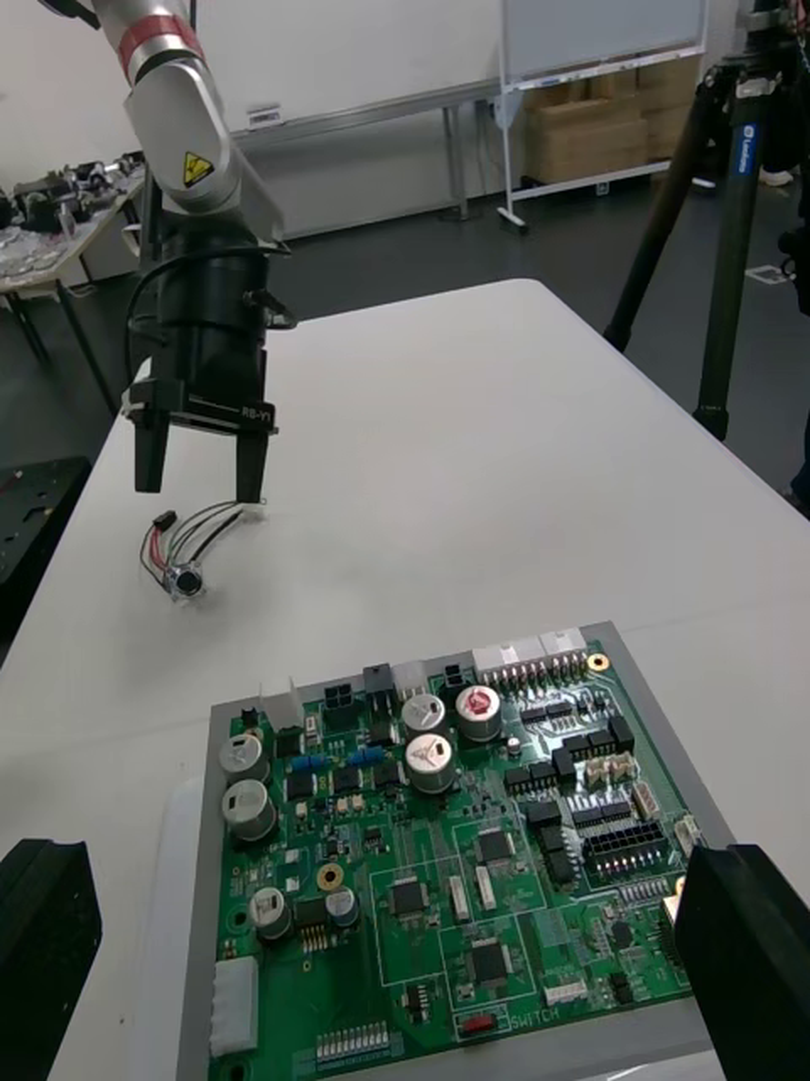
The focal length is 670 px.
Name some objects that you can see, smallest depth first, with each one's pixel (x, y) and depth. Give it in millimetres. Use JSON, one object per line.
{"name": "gray metal plate", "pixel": [670, 1031], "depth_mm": 189}
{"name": "green circuit board", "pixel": [382, 919], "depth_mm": 225}
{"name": "small motor with wires", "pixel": [172, 548], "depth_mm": 686}
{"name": "black tripod", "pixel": [745, 83], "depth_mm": 855}
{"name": "whiteboard", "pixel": [540, 36], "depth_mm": 3576}
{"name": "cardboard box", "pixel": [623, 83], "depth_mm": 3938}
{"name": "cardboard box", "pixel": [670, 85], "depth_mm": 3950}
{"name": "cardboard box", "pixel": [586, 112], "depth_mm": 3983}
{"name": "whiteboard", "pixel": [307, 58], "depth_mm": 4040}
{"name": "cardboard box", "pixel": [665, 127], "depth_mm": 4080}
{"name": "cardboard box", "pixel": [559, 154], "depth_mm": 4090}

